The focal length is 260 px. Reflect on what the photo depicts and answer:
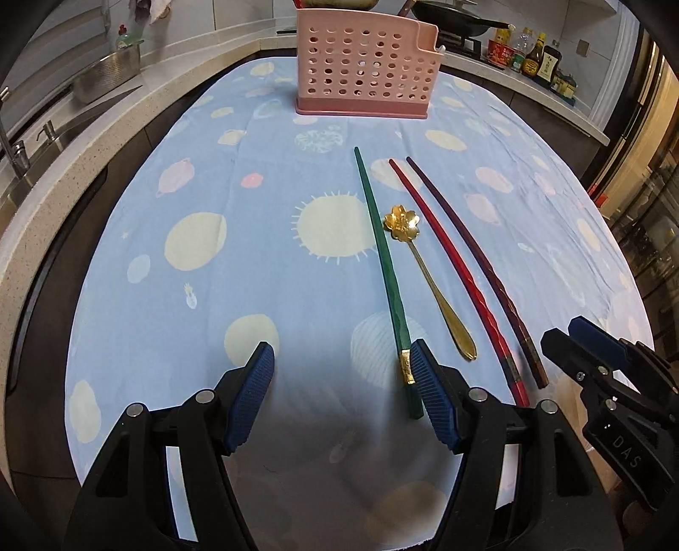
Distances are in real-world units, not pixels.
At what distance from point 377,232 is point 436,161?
0.428 ft

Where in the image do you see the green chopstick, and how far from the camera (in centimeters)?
(387,270), 16.8 centimeters

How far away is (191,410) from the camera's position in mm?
66

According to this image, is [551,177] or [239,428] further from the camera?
[551,177]

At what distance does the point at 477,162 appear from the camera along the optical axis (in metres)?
0.256

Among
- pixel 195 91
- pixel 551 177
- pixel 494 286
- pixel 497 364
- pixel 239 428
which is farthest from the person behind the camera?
pixel 195 91

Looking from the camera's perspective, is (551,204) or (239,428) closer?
(239,428)

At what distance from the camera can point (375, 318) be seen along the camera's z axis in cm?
15.1

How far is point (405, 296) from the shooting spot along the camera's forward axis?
16.0 centimetres

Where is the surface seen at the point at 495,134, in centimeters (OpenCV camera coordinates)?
(24.3, -22.1, 31.4)

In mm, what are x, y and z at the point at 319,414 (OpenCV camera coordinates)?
(-11, 72, 121)

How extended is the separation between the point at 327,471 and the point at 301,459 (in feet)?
0.047

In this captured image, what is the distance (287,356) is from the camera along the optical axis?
0.136 metres

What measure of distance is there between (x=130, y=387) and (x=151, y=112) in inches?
14.53

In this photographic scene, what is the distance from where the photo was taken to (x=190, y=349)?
5.17 inches

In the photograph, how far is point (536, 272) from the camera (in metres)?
0.179

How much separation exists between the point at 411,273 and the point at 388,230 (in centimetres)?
3.7

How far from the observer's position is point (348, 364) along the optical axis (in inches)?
5.35
